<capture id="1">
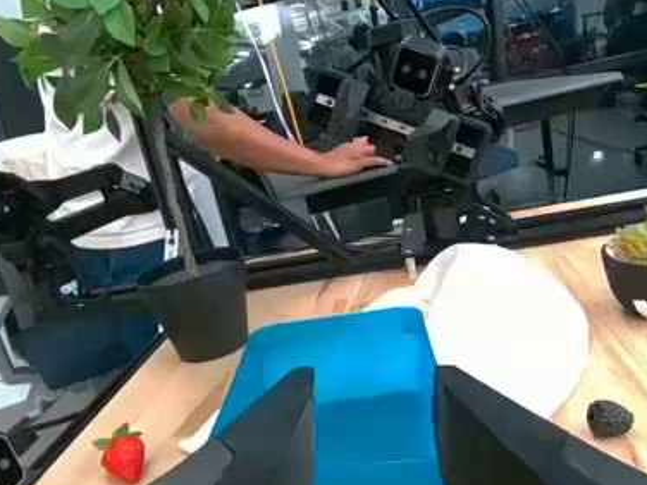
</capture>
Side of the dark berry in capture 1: right.
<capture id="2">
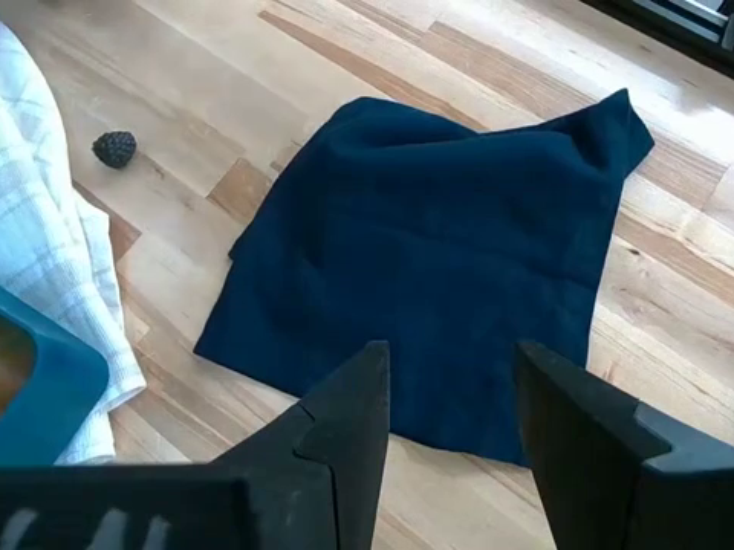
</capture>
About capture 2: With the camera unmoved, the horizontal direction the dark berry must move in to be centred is right.
